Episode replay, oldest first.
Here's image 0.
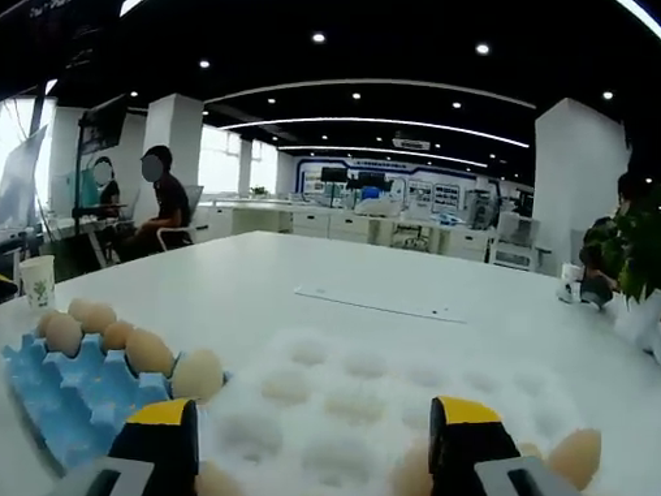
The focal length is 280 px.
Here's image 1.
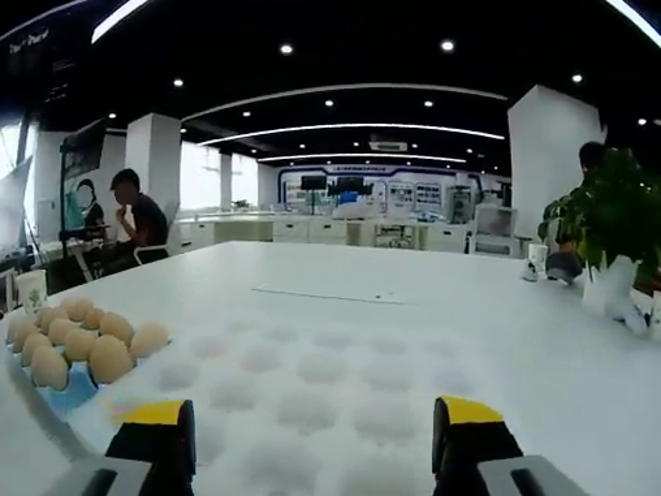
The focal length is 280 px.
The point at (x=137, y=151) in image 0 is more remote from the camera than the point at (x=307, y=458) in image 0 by 3972mm.
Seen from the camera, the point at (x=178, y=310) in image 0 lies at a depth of 353mm.
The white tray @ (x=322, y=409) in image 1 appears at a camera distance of 158mm.
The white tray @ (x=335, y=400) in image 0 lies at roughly 170mm from the camera.
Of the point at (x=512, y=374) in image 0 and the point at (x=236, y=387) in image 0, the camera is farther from the point at (x=512, y=374) in image 0.
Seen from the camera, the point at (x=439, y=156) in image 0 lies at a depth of 6177mm.
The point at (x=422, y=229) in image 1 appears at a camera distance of 2782mm.
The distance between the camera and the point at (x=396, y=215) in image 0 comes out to 3030mm.
